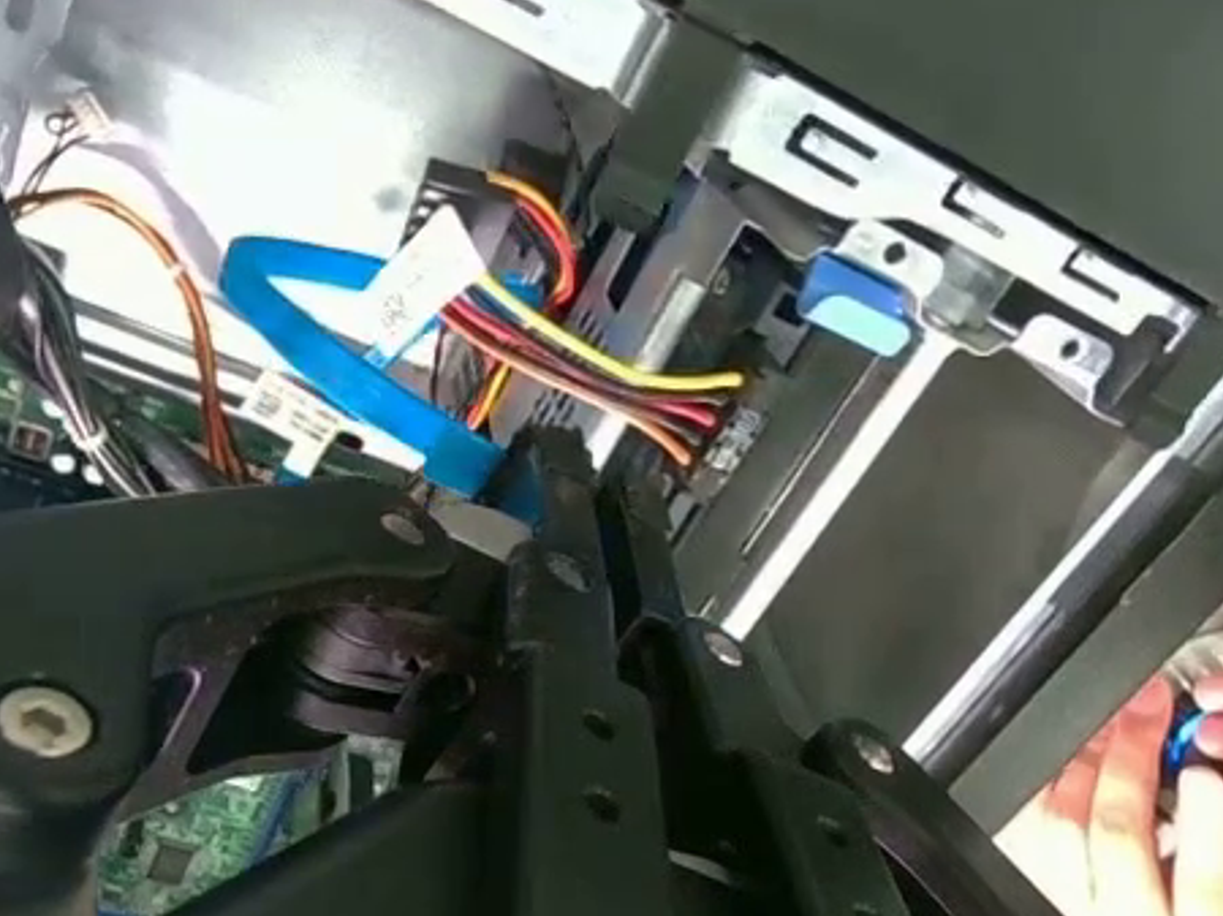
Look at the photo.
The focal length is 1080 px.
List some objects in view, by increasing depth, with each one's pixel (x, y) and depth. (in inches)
silver metal bracket: [784, 131], 5.4 in
multicolored wire bundle: [517, 338], 6.7 in
black cable bundle: [55, 346], 9.0 in

